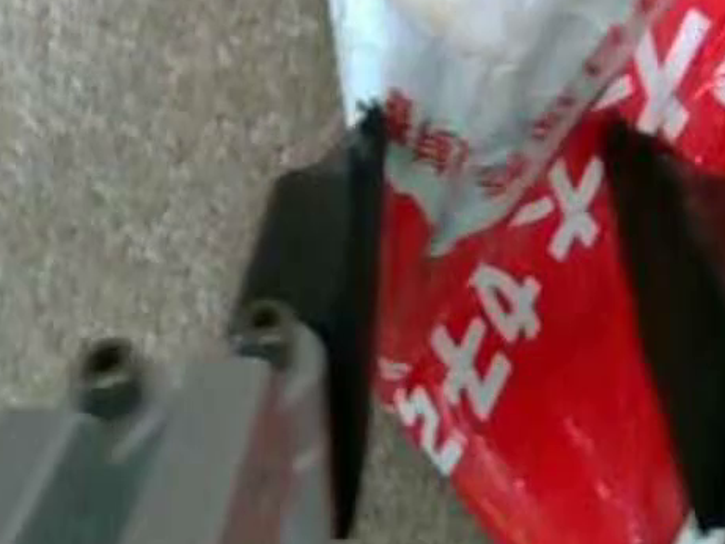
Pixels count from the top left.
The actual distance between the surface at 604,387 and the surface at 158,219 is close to 9.0cm.
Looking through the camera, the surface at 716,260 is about 9.2cm away.
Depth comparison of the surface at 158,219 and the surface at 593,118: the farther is the surface at 158,219.
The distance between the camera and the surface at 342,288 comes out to 9.4cm.
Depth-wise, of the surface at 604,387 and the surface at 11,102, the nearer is the surface at 604,387.
